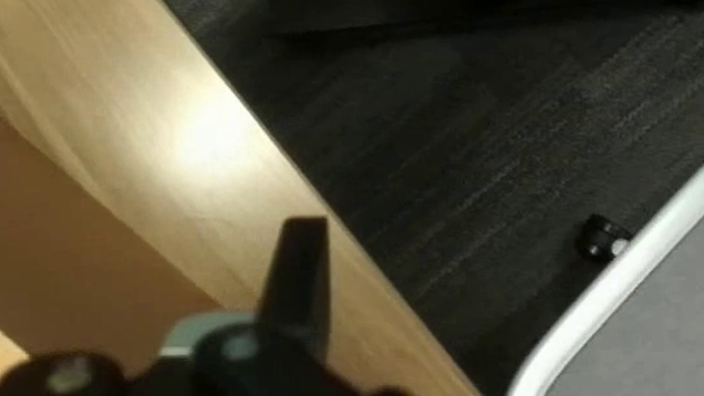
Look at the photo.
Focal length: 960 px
Q1. Roughly how far is point (x=44, y=199) from point (x=374, y=266) in the actual scene? Measure in centimetres. No need to be exact. Spell it out.
A1. nineteen centimetres

Q2. So which is further, point (x=155, y=353) or point (x=44, y=199)?
A2. point (x=44, y=199)

Q3. What is the distance between the camera and point (x=374, y=266)? Measure in centimetres. No need to be exact. Spell it out.
A3. fifty-nine centimetres

Q4. Seen from the camera, which is farther off, point (x=485, y=352) or point (x=137, y=245)?
A4. point (x=485, y=352)

Q5. How far off is point (x=446, y=124) from whoever took this picture? Measure in centimetres. No need to be exact. Spell it out.
A5. one hundred thirty-three centimetres

